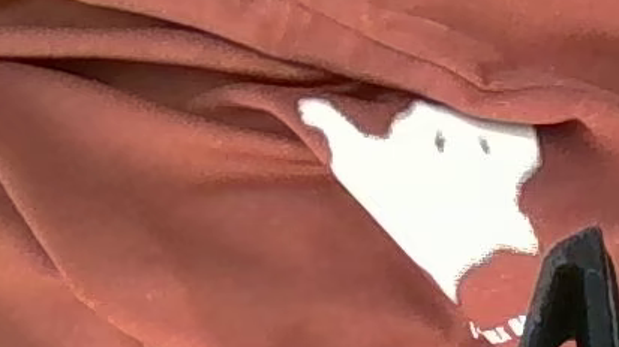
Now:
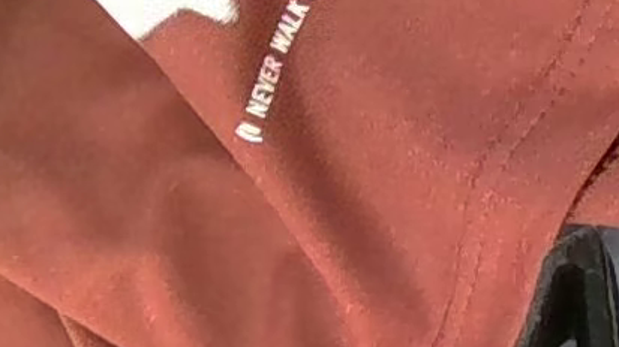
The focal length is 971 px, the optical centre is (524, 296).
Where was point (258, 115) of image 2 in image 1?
moved
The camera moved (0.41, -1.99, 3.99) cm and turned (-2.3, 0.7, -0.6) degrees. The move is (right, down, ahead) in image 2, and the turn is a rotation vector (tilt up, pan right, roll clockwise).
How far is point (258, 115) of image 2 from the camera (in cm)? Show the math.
Same point in image 1: it moved, so can't triangulate
Estimated depth ≈ 24.6 cm
